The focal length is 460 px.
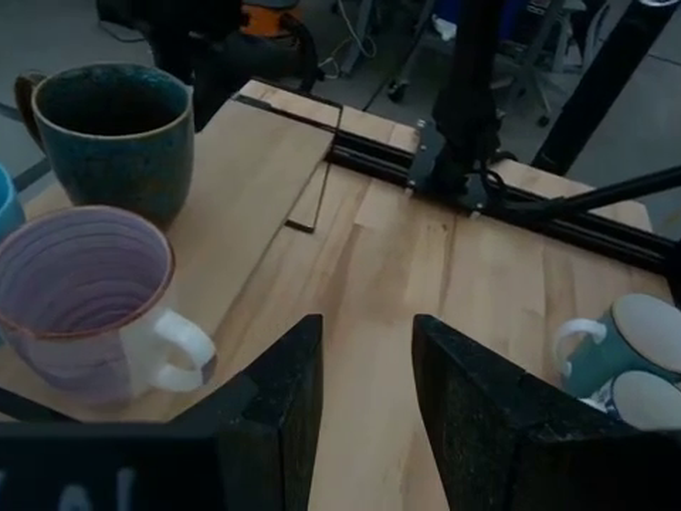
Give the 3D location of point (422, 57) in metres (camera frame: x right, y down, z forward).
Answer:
(0.573, -1.392, 3.241)

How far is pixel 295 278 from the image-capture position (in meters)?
0.562

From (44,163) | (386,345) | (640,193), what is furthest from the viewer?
(44,163)

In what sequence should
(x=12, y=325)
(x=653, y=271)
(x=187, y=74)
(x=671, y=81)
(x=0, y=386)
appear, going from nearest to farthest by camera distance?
1. (x=12, y=325)
2. (x=0, y=386)
3. (x=187, y=74)
4. (x=653, y=271)
5. (x=671, y=81)

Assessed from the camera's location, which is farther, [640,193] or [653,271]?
[653,271]

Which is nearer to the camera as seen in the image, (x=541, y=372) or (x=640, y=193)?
(x=541, y=372)

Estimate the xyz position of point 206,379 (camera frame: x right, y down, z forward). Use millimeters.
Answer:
(-70, 65, 238)

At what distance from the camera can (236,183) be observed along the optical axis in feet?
1.440

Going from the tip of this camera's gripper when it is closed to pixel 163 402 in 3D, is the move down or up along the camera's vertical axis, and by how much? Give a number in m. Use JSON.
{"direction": "down", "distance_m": 0.071}

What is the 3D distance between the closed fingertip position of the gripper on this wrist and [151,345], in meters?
0.159

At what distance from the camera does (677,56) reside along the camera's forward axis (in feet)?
13.736

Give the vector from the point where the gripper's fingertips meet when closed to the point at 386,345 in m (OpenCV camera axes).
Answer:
(0.044, 0.082, 0.413)

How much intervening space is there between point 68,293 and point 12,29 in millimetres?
3005

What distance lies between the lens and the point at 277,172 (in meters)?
0.463

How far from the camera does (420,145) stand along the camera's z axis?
0.765 m

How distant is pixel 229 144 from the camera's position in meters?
0.481

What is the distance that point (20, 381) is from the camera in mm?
263

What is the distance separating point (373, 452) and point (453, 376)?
393 mm

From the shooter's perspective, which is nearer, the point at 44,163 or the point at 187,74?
the point at 187,74

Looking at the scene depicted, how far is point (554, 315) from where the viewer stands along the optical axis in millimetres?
604

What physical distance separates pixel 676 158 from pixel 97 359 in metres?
3.462

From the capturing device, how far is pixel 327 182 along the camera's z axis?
27.73 inches

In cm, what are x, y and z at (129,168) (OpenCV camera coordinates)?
(-13.6, -5.6, 29.4)

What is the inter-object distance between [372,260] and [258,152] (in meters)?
0.215

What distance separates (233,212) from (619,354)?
393 millimetres

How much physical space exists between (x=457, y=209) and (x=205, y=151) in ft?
1.348

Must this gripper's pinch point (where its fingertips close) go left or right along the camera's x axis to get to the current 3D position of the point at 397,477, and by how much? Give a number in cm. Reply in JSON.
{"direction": "right", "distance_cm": 4.5}
